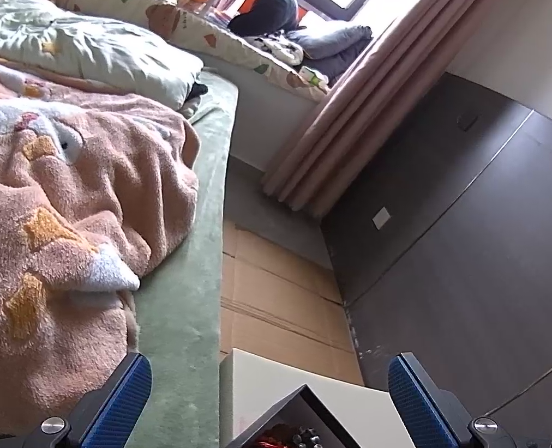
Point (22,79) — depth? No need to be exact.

About 0.45 m.

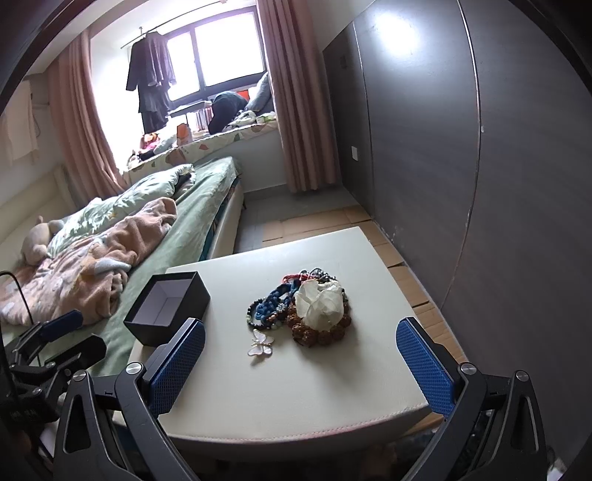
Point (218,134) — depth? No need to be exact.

About 1.58 m.

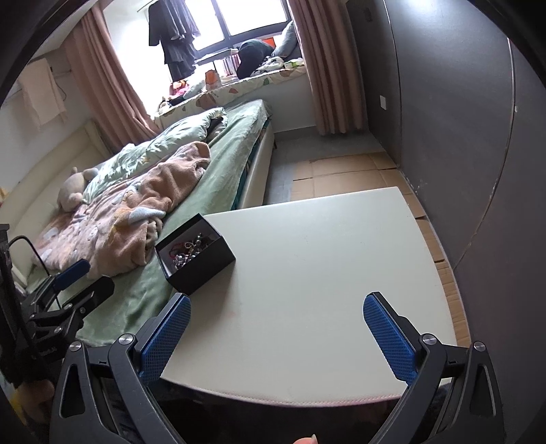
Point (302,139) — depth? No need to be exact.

About 1.70 m.

